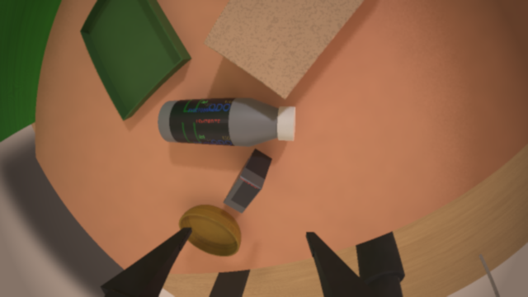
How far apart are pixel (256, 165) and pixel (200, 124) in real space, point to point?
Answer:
0.067 m
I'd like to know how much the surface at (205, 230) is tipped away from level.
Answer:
0°
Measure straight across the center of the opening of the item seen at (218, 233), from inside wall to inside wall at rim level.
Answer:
0.092 m
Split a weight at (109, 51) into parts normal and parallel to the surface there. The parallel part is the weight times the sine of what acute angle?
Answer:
0°
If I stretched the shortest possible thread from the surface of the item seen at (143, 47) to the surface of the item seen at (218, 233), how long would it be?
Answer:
0.154 m
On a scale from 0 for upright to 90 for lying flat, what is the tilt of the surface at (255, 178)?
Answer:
0°
